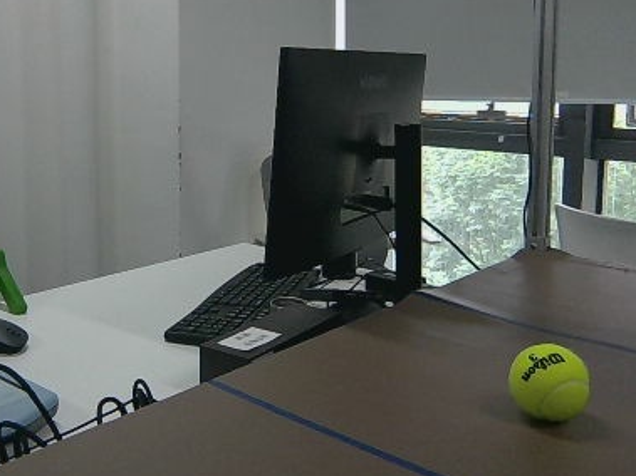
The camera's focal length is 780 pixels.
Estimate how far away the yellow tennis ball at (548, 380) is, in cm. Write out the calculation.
Real span ≈ 6.6 cm
Opposite edges: (548, 344), (548, 419)
Span in the image = 419 - 344 = 75 px
Depth = focal length * real span / span in the image = 780 * 6.6 / 75 = 68.6 cm
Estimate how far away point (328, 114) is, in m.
1.121
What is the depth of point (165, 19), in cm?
244.9
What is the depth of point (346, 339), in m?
0.923
